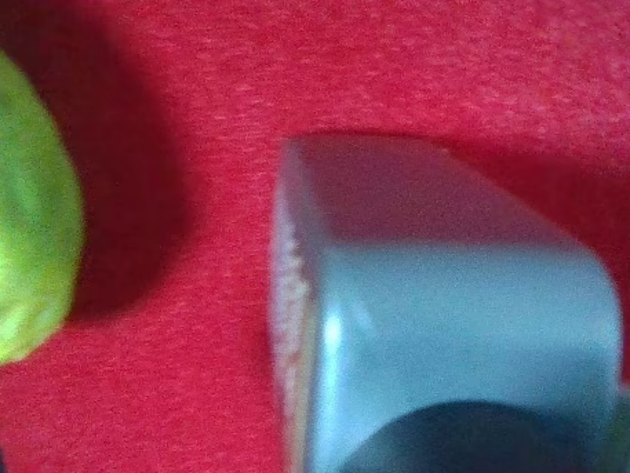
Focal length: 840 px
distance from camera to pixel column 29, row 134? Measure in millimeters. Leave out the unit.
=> 146
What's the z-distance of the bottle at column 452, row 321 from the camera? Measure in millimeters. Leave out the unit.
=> 92
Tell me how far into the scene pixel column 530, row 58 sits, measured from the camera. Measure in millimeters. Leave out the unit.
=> 185
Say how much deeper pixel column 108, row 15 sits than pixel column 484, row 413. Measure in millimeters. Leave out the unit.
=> 85
